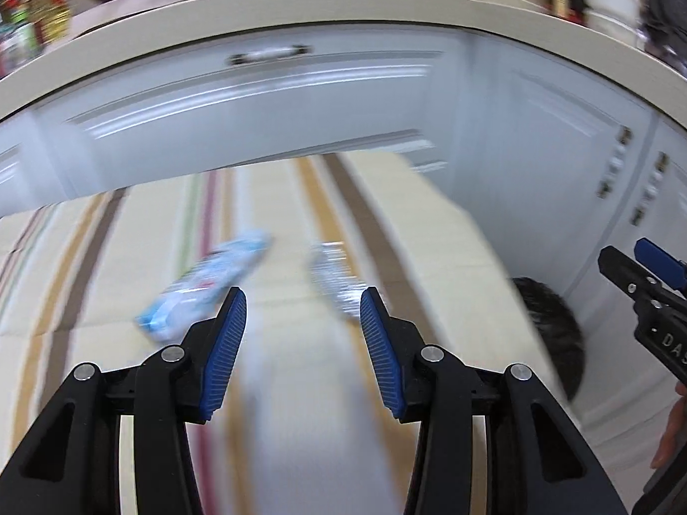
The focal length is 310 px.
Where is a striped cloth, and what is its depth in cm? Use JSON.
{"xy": [301, 457], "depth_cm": 13.5}
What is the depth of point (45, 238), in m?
0.300
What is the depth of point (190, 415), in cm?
6.2
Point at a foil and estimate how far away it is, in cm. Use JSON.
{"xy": [332, 276], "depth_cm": 22.3}
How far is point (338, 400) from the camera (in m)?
0.161
